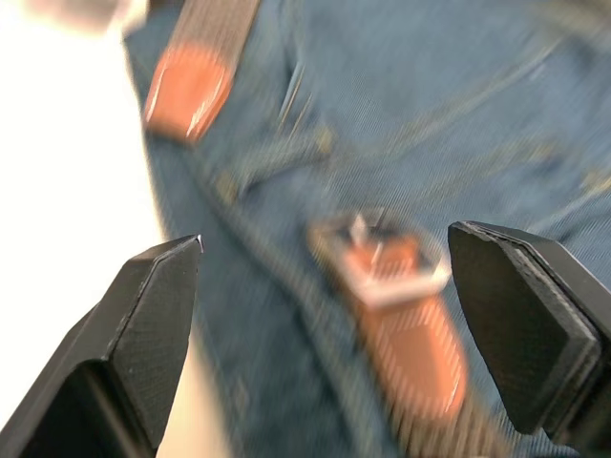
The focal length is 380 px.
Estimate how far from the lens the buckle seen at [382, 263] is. ~14.1 centimetres
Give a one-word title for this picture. Denim
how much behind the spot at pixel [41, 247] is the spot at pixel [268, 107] ~3.4 centimetres
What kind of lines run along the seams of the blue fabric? raised, faded seam lines
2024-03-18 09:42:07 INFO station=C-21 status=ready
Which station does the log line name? The log line names station C-21.
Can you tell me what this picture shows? A gripper's two dark fingers are over a piece of blue denim clothing, with a belt that has orange-brown ends and a metal buckle lying on it.
